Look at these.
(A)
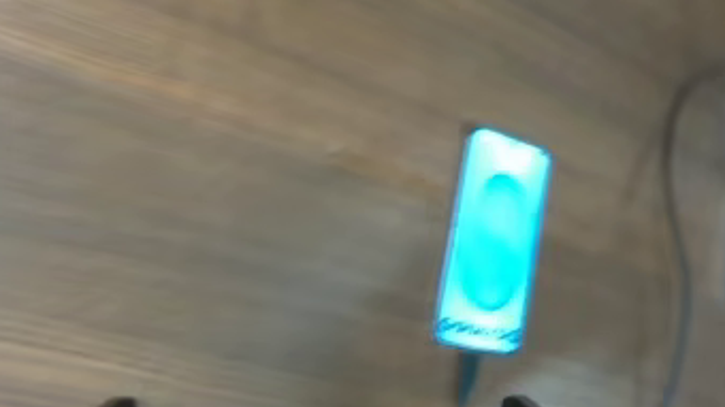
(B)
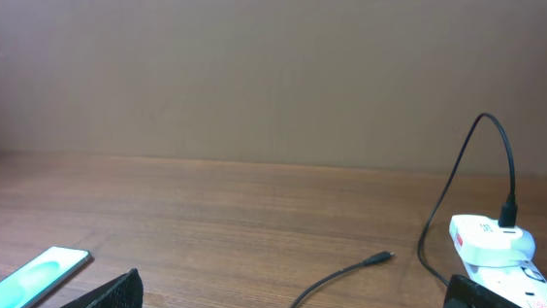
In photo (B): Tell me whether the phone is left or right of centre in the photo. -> left
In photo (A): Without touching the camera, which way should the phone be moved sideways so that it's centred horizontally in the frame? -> left
